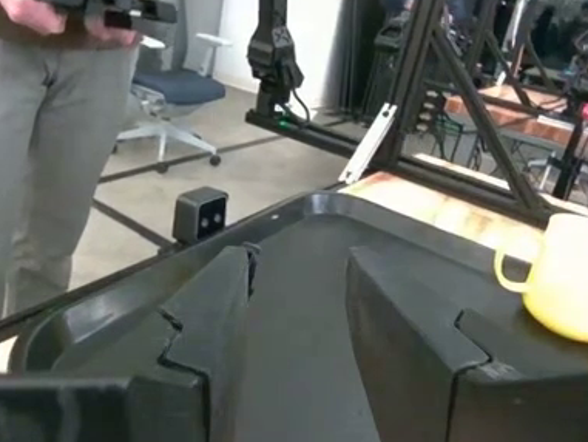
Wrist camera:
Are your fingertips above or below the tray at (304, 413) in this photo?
above
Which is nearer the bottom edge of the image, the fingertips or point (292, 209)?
the fingertips
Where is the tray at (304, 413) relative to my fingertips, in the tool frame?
right 0.017 m, down 0.182 m, forward 0.146 m
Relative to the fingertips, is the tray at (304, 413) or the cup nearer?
tray
